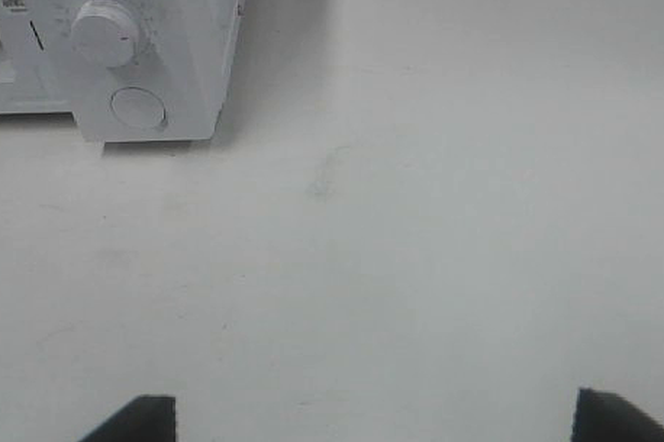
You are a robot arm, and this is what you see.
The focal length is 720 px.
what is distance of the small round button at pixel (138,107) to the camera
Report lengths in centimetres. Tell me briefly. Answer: The small round button at pixel (138,107) appears at a camera distance of 49.3 cm.
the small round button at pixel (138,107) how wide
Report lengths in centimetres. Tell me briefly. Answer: Edge to edge, the small round button at pixel (138,107) spans 3.5 cm.
